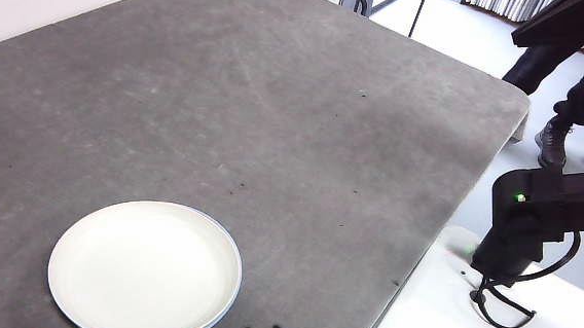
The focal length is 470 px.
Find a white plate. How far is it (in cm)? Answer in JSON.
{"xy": [143, 272], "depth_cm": 54.3}
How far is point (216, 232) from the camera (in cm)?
58.2
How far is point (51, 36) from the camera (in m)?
0.840
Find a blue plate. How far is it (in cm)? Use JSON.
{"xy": [231, 297], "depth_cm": 52.6}
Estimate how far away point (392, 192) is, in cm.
69.4
